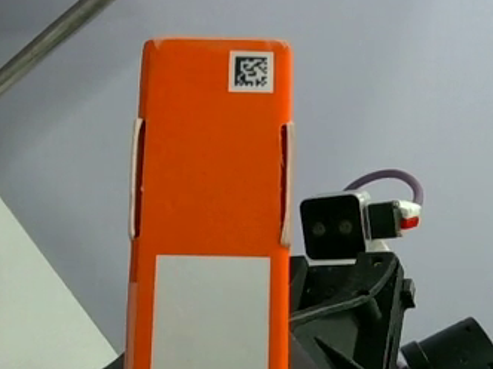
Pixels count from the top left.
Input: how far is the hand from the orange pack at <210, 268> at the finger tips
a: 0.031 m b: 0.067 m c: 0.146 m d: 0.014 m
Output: b
